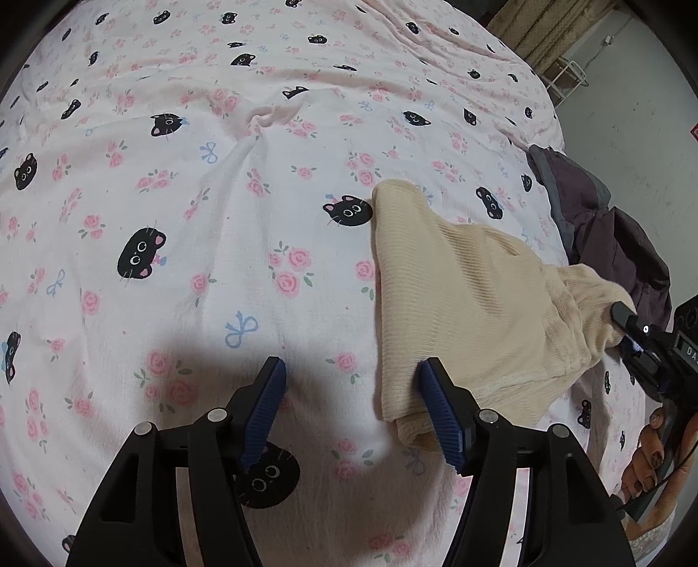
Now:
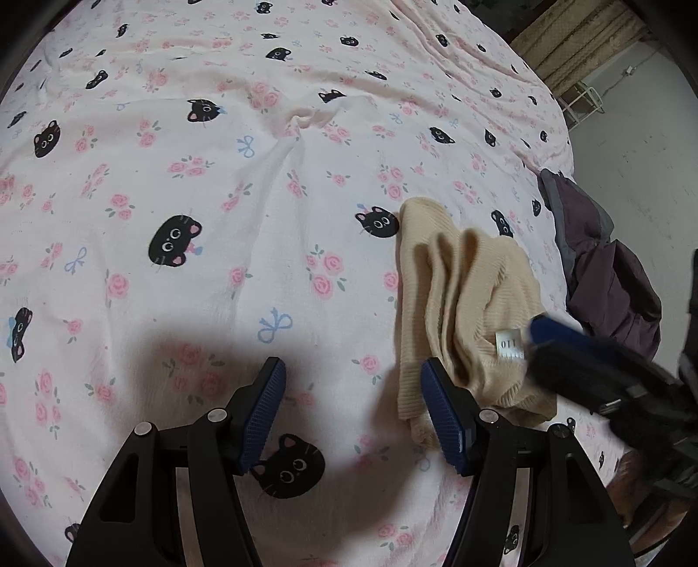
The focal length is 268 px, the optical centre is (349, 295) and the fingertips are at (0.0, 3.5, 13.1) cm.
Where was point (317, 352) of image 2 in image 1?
[286, 353]
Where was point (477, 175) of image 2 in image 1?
[458, 153]
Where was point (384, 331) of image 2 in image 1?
[361, 325]
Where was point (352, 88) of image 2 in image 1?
[317, 82]
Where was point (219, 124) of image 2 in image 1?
[182, 135]
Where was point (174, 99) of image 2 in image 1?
[139, 117]
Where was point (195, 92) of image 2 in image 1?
[160, 108]
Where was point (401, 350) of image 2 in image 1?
[383, 344]
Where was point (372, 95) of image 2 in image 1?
[339, 87]
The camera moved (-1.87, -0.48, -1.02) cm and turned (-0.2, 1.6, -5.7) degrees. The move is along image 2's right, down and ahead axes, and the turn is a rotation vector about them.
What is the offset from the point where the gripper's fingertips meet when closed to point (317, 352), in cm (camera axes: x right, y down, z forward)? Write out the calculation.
Match in image 1: (286, 353)
Lens distortion: small
With the camera's turn undone = (286, 353) rotated by (0.2, -1.6, 5.7) degrees = (273, 345)
Parallax in x = 273 - 317 = -44 px
Pixels from centre = 273 - 349 = -76 px
Depth = (focal length * move right - pixels from centre * move ahead) / parallax = (268 * (-1.87) - (-76) * (-1.02)) / (-44) = (-501.16 - 77.52) / (-44) = -578.68 / (-44) = 13.2 cm
Right of the camera = (x - centre x) * depth / focal length = (317 - 349) * 13.2 / 268 = -1.6 cm
Down from the camera = (y - centre y) * depth / focal length = (352 - 295) * 13.2 / 268 = 2.8 cm
From the fingertips = (right, down, depth) - fingertips = (-1.6, 2.8, 13.2) - (0.0, 3.5, 13.1) = (-1.6, -0.7, 0.1) cm
Would closing now pinch that exact spot? yes
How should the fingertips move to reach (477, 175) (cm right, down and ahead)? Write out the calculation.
Match in image 1: (458, 153)
Lens distortion: too large to triangulate
Depth by eye: about 24.4 cm
Right of the camera: about 13.8 cm
Down from the camera: about -12.9 cm
From the fingertips = (right, down, depth) - fingertips = (13.8, -12.9, 24.4) - (0.0, 3.5, 13.1) = (13.8, -16.4, 11.3) cm
Would closing now pinch that exact spot? no
